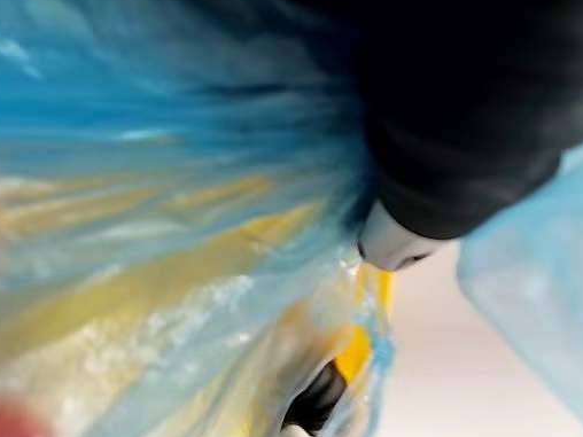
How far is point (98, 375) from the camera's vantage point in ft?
0.374

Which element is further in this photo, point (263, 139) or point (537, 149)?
point (263, 139)

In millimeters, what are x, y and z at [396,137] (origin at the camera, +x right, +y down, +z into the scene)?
(22, -17, 70)

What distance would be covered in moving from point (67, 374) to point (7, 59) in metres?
0.088

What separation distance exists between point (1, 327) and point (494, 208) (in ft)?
0.439

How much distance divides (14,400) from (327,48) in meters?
0.128

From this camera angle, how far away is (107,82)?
98 millimetres

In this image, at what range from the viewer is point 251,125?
105 millimetres

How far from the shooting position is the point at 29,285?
0.346ft

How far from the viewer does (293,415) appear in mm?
155

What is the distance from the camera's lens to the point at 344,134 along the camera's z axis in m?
0.103

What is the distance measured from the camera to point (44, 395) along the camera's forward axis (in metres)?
0.107

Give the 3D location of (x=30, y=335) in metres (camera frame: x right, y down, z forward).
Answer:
(-0.075, 0.034, 0.107)

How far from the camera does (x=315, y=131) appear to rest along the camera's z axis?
0.340 ft

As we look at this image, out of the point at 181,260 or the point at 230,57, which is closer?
the point at 230,57

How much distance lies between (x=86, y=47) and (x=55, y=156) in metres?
0.030

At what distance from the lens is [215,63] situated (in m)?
0.095

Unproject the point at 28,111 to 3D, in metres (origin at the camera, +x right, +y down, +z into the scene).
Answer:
(-0.067, -0.027, 0.096)

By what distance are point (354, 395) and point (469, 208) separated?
123 millimetres

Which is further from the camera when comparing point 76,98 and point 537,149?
point 76,98

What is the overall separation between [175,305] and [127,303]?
0.046ft

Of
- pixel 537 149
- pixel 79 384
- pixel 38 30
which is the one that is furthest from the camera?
pixel 79 384

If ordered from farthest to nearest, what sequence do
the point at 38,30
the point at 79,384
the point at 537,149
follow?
the point at 79,384
the point at 38,30
the point at 537,149
